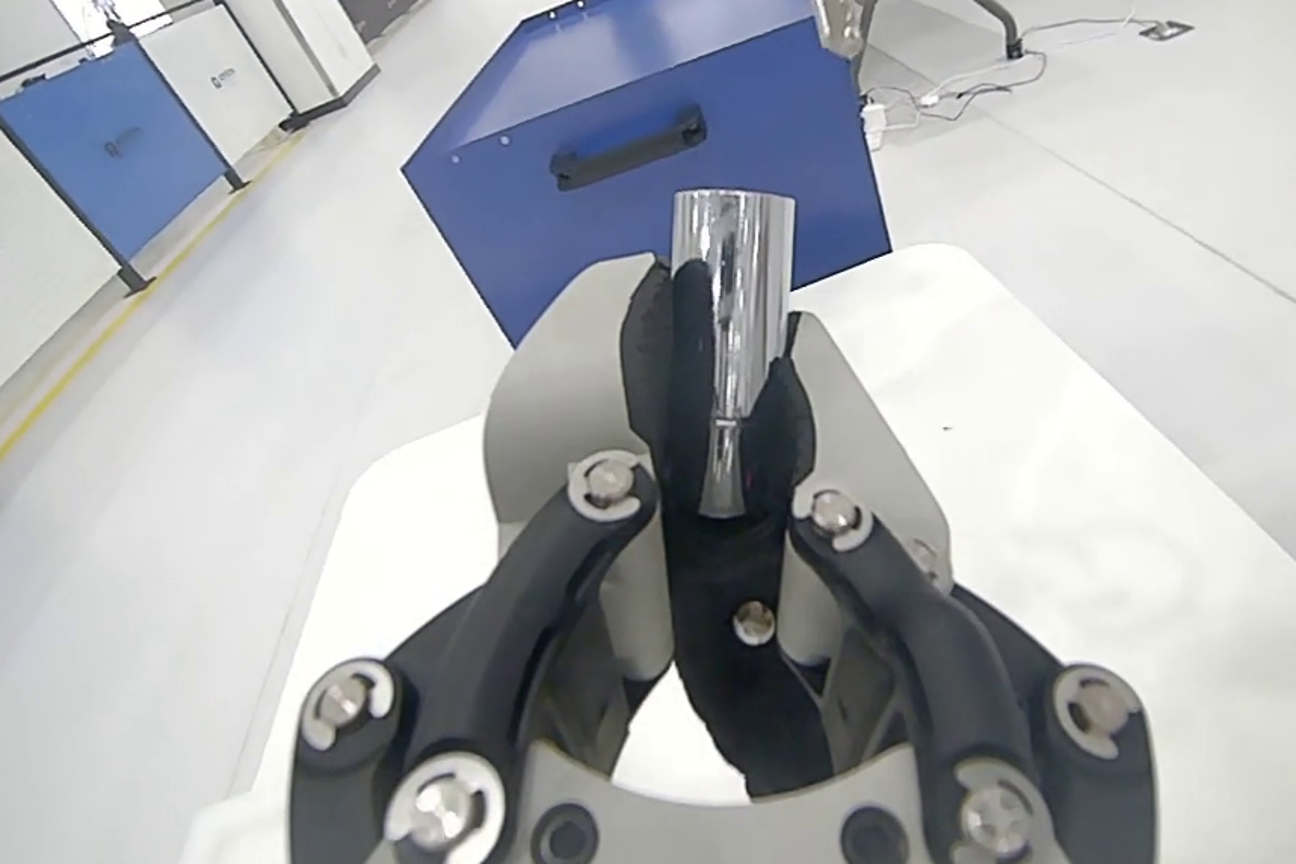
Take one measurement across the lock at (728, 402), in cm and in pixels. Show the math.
Actual size ≈ 5.4 cm
Endpoints: (725, 517), (735, 191)
Size in pixels = √((735 − 725)² + (517 − 191)²) = 326 px
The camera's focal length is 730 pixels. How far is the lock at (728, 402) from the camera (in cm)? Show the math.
Distance from the camera = focal length × actual size / size in pixels = 730 × 5.4 / 326 = 12.1 cm
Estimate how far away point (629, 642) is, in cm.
8.8
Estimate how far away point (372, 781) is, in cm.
6.1
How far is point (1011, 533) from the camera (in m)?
0.41
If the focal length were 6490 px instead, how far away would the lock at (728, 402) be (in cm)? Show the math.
Distance from the camera = focal length × actual size / size in pixels = 6490 × 5.4 / 326 = 107.5 cm
